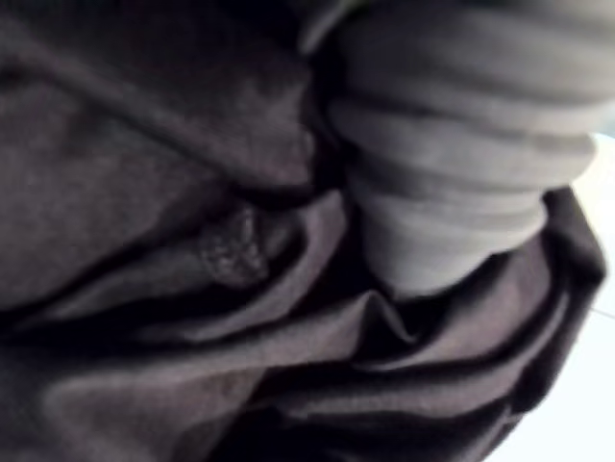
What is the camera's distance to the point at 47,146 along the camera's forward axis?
2.49 inches

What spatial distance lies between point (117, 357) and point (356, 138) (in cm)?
6.9

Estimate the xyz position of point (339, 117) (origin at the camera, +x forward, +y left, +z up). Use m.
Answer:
(0.065, -0.006, 0.027)

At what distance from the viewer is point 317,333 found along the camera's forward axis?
0.072 metres

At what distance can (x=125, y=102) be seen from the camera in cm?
6.2

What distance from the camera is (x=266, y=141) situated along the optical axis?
68 millimetres

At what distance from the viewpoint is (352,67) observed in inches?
2.40

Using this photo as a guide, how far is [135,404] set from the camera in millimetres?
63

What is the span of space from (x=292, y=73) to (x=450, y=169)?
4.0 centimetres

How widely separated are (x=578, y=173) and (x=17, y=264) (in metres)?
0.124

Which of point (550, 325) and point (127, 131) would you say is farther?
point (550, 325)

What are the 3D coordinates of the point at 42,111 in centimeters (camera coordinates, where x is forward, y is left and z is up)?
(6.1, 5.8, 2.7)

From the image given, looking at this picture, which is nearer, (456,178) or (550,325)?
(456,178)

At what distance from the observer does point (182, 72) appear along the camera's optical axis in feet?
0.204

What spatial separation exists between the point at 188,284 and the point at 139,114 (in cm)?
3.9

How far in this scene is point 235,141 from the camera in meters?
0.067

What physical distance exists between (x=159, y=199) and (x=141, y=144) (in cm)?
1.3

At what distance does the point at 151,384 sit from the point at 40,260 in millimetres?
37

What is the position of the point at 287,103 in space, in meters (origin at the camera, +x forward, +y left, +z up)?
(0.066, 0.006, 0.031)

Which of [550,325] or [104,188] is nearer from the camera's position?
[104,188]

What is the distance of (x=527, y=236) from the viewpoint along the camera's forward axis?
0.068 m
